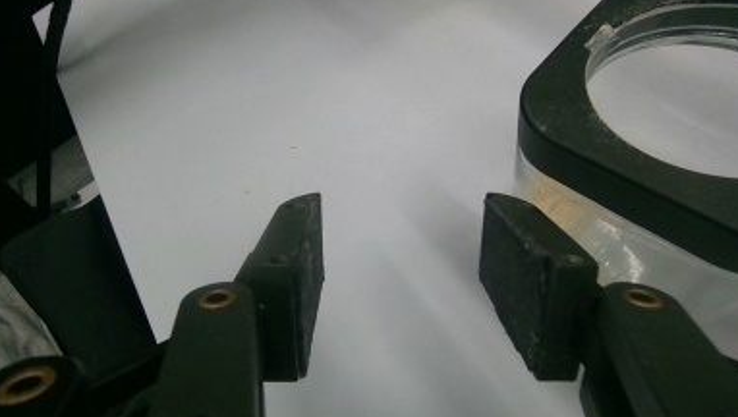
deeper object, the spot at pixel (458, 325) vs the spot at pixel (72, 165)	The spot at pixel (72, 165)
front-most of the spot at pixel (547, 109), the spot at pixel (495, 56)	The spot at pixel (547, 109)
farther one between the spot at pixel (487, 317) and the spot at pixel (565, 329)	The spot at pixel (487, 317)
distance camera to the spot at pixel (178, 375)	53 mm
